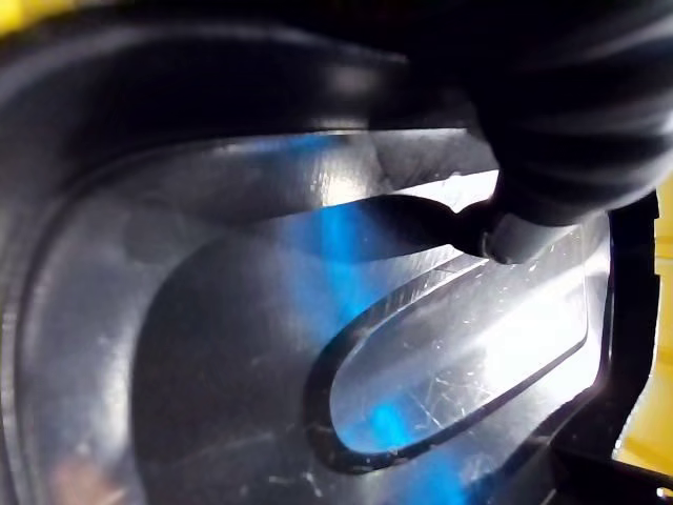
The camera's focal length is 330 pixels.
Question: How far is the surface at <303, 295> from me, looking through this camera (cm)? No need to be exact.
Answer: approx. 8 centimetres

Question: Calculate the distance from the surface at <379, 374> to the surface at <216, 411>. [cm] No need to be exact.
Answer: approx. 4 centimetres

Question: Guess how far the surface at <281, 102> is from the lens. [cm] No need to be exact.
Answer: approx. 6 centimetres

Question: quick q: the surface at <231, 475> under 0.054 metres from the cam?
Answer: no

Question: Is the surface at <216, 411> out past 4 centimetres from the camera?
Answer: yes

